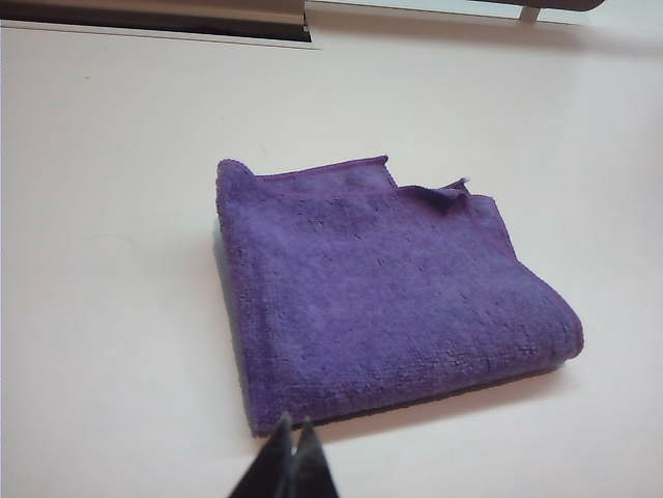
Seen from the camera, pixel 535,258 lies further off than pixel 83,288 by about 0.058 m.
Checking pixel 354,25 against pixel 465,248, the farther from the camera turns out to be pixel 354,25.
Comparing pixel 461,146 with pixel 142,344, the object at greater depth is pixel 461,146.
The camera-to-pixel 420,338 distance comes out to 0.210 m.
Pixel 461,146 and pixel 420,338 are 0.218 m apart.
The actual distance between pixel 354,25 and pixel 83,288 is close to 0.447 m.
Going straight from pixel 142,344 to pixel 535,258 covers 0.226 m.
